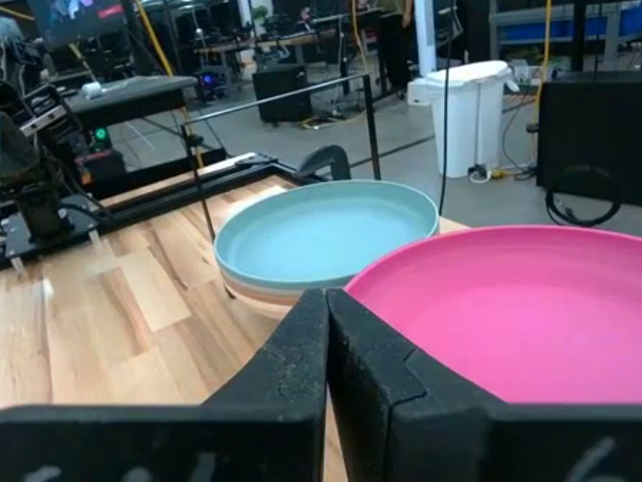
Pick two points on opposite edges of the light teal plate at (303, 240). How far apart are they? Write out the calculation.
Physical size ≈ 18.8 cm
Edges: (216, 243), (437, 226)
Size in the image = √((437 − 216)² + (243 − 226)²) = 222 px
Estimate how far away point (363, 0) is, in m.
4.50
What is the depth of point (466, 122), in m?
2.81
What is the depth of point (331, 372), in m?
0.09
